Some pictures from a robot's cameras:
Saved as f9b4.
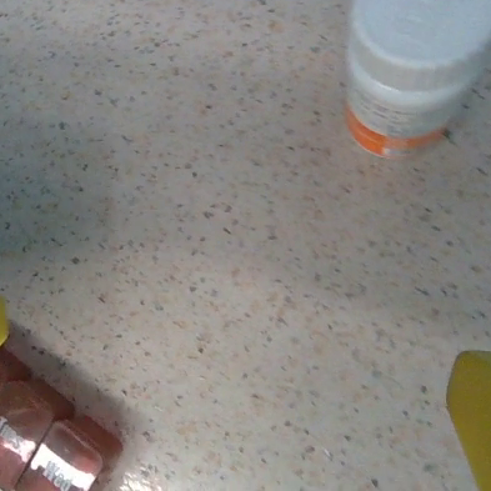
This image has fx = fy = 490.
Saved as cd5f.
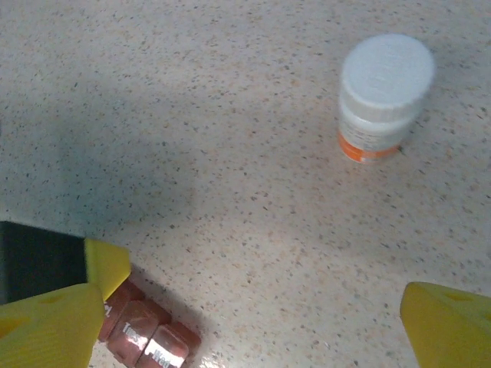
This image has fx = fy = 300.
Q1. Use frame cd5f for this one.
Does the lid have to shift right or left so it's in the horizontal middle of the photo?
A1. Left.

